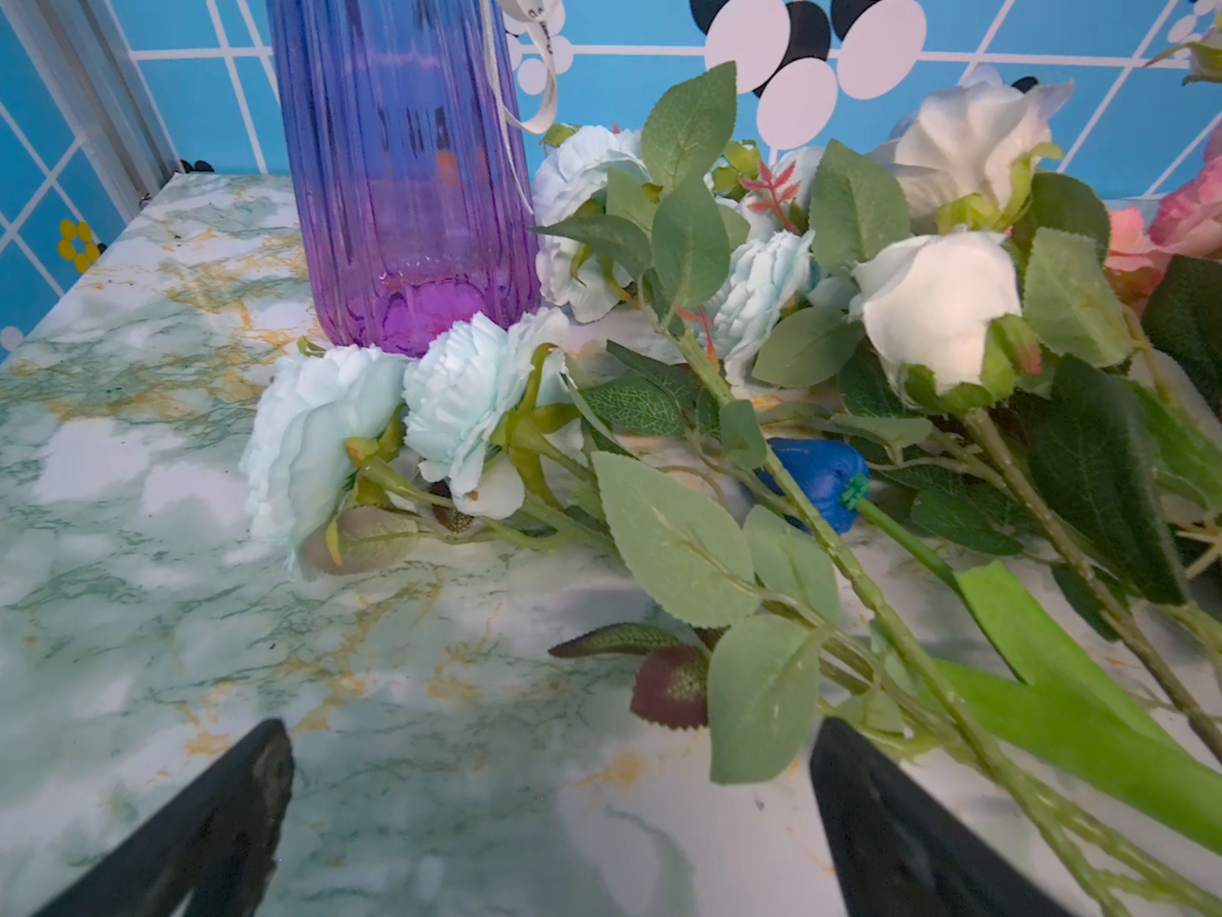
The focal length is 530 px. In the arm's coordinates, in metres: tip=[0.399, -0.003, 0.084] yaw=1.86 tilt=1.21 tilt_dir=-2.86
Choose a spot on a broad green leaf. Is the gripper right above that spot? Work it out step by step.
Broad green leaf: pixel (686, 555)
Where the gripper would land: (532, 821)
Gap right in the picture ≈ 0.037 m
Gap up in the picture ≈ 0.045 m
Picture right, in the arm's axes = (cos(yaw), sin(yaw)) = (cos(1.86), sin(1.86)) = (-0.285, 0.958)
Picture up, in the arm's axes = (-sin(yaw), cos(yaw)) = (-0.958, -0.285)
Move = gap right × picture right + gap up × picture up = 0.037 × (-0.285, 0.958) + 0.045 × (-0.958, -0.285) = (-0.054, 0.023) m
New position = tip + move = (0.399, -0.003) + (-0.054, 0.023) = (0.345, 0.020) m
Distance to move = √((-0.054)² + 0.023²) = 0.059 m
Lined up (within 0.02 m)? 0.059 ≥ 0.02, so no
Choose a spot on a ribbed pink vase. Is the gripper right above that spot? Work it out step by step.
Ribbed pink vase: pixel (407, 160)
Where the gripper would land: (532, 821)
Gap right in the picture ≈ -0.051 m
Gap up in the picture ≈ 0.182 m
Picture right, in the arm's axes = (cos(yaw), sin(yaw)) = (cos(1.86), sin(1.86)) = (-0.285, 0.958)
Picture up, in the arm's axes = (-sin(yaw), cos(yaw)) = (-0.958, -0.285)
Move = gap right × picture right + gap up × picture up = -0.051 × (-0.285, 0.958) + 0.182 × (-0.958, -0.285) = (-0.160, -0.101) m
New position = tip + move = (0.399, -0.003) + (-0.160, -0.101) = (0.239, -0.104) m
Distance to move = √((-0.160)² + (-0.101)²) = 0.189 m
Lined up (within 0.02 m)? 0.189 ≥ 0.02, so no
